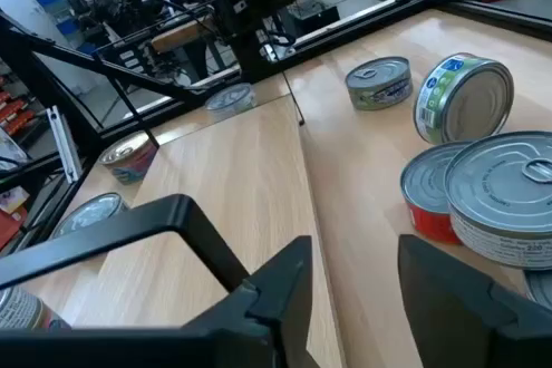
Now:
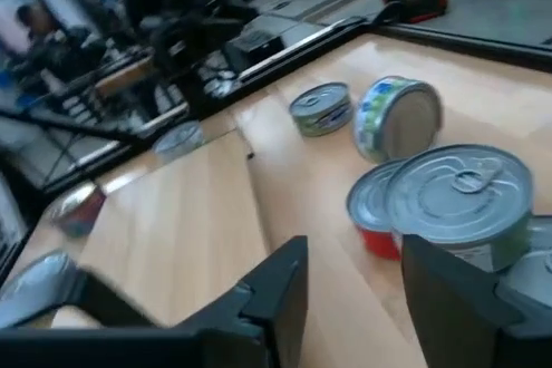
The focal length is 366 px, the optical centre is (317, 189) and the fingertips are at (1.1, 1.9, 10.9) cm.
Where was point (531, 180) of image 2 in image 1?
out of view
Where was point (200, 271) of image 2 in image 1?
[249, 232]
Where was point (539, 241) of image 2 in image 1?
out of view
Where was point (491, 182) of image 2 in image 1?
out of view
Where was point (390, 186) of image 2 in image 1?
[453, 167]
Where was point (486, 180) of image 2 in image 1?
out of view
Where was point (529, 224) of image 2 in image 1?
out of view
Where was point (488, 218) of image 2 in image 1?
out of view
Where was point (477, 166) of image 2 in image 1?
out of view
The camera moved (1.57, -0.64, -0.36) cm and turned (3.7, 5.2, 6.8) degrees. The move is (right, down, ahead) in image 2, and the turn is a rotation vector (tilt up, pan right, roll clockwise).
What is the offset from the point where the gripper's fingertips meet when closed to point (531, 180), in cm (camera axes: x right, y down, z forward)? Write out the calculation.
Same point in image 1: out of view, so can't triangulate
Depth by eye ≈ 20.4 cm
Right of the camera = (x - centre x) · depth / focal length = (531 - 317) · 20.4 / 366 = 11.9 cm
Down from the camera = (y - centre y) · depth / focal length = (180 - 189) · 20.4 / 366 = -0.5 cm
From the fingertips = (right, down, depth) - fingertips = (11.9, -0.5, 20.4) - (1.1, 1.9, 10.9) = (10.8, -2.4, 9.5) cm
If I closed now, would that point be between the fingertips? no
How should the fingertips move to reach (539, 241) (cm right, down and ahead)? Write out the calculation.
Same point in image 1: out of view, so can't triangulate
Depth by eye ≈ 21.2 cm
Right of the camera = (x - centre x) · depth / focal length = (539 - 317) · 21.2 / 366 = 12.9 cm
Down from the camera = (y - centre y) · depth / focal length = (241 - 189) · 21.2 / 366 = 3.0 cm
From the fingertips = (right, down, depth) - fingertips = (12.9, 3.0, 21.2) - (1.1, 1.9, 10.9) = (11.8, 1.1, 10.3) cm
If I closed now, would that point be between the fingertips? no
